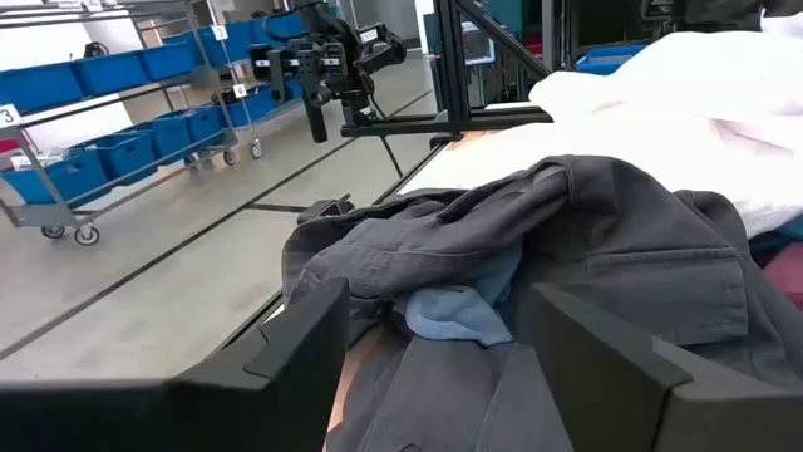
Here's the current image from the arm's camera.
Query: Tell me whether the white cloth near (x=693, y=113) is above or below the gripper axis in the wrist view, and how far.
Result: up 2.7 centimeters
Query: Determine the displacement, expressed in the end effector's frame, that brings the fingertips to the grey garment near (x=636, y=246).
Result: right 11.8 centimeters, down 3.2 centimeters and forward 10.8 centimeters
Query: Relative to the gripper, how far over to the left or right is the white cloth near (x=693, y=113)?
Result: right 23.4 centimeters
